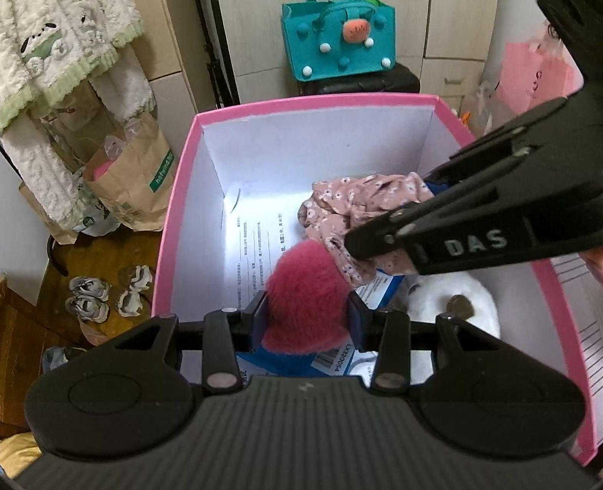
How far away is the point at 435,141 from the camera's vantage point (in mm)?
213

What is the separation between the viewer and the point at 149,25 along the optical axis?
0.612 m

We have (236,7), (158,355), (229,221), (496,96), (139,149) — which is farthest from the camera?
(496,96)

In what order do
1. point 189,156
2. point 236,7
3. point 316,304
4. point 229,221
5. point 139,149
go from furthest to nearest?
point 139,149
point 236,7
point 229,221
point 189,156
point 316,304

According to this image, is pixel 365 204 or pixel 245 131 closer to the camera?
pixel 365 204

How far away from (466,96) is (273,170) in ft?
3.802

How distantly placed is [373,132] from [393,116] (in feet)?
0.072

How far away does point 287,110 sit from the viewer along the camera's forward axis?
0.658 ft

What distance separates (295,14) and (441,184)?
2.309 feet

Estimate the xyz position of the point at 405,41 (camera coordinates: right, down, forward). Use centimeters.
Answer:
(35.6, -68.6, 74.8)

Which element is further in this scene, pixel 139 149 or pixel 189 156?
pixel 139 149

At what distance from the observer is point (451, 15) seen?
25.90 inches

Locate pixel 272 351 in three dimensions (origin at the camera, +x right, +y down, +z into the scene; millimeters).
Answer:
(-15, 56, 144)

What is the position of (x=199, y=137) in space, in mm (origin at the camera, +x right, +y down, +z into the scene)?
(-77, -80, 198)

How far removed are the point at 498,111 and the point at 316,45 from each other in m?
0.788

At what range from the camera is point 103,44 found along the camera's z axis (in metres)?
0.471

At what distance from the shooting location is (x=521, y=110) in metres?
0.680

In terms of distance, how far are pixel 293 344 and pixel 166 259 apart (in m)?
0.075

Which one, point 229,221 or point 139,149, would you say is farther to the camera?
point 139,149

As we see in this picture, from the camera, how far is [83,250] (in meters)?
1.056

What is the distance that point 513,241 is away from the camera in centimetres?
6.0

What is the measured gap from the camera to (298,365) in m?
0.173

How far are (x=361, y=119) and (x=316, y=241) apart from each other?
0.389 ft
